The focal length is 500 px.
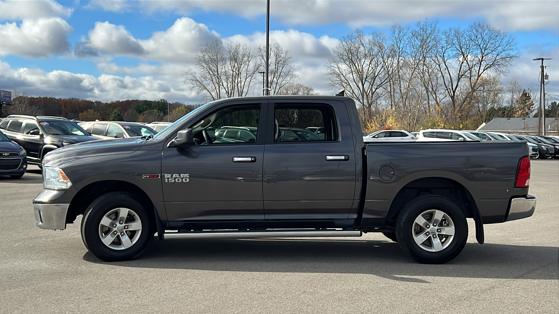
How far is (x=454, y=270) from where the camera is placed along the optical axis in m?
5.82

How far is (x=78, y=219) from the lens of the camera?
8.80m

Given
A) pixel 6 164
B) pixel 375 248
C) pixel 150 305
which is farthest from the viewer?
pixel 6 164

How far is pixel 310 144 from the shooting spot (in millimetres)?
5969

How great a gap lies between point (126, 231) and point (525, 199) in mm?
4751

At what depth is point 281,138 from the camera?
6043 millimetres

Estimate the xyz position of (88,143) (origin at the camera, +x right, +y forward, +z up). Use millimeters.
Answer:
(-2380, 6262, 168)

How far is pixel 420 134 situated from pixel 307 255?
23864 millimetres

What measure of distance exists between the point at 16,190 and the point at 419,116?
41784 millimetres

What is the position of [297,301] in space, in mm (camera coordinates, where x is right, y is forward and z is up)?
(167, 4578, -1326)

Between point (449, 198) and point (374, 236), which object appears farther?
point (374, 236)

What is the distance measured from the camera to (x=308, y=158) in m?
5.85

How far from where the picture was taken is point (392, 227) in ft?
20.3

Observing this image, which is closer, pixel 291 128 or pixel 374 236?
pixel 291 128

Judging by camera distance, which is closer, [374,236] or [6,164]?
[374,236]

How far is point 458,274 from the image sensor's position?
565 cm

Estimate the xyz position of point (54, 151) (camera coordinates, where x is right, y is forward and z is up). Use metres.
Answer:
(-2.80, 6.24, 0.07)

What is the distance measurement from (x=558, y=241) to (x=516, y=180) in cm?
224

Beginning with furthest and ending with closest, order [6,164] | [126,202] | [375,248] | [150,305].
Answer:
1. [6,164]
2. [375,248]
3. [126,202]
4. [150,305]

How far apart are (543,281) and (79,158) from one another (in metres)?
5.32

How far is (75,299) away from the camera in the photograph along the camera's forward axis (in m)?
4.56

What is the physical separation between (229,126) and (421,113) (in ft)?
150

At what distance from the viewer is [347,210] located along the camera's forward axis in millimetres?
5969
